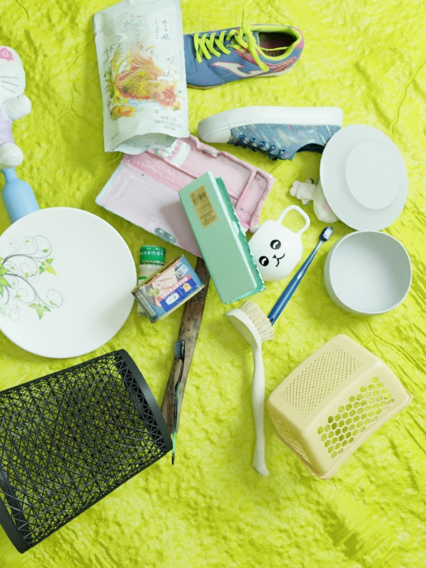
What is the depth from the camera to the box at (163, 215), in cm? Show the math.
Edge pixels: (121, 158), (257, 227)
True size parallel to the image plane: about 23.7 cm
Apparent size = sqrt((257 - 121)^2 + (227 - 158)^2) = 153 px
Focal length: about 720 px
Distance from the camera = focal length * true size / apparent size = 720 * 23.7 / 153 = 111.5 cm
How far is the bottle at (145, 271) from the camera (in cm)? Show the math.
Edge pixels: (153, 245), (147, 316)
True size parallel to the image plane: about 11.0 cm
Apparent size = sqrt((153 - 147)^2 + (316 - 245)^2) = 71 px
Distance from the camera = focal length * true size / apparent size = 720 * 11.0 / 71 = 111.5 cm
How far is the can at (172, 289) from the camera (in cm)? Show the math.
Edge pixels: (141, 308), (195, 270)
True size parallel to the image plane: about 9.8 cm
Apparent size = sqrt((195 - 141)^2 + (308 - 270)^2) = 66 px
Distance from the camera = focal length * true size / apparent size = 720 * 9.8 / 66 = 106.9 cm
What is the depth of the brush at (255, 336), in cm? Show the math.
Edge pixels: (237, 308), (267, 476)
True size parallel to the image plane: about 26.2 cm
Apparent size = sqrt((267 - 237)^2 + (476 - 308)^2) = 171 px
Distance from the camera = focal length * true size / apparent size = 720 * 26.2 / 171 = 110.3 cm
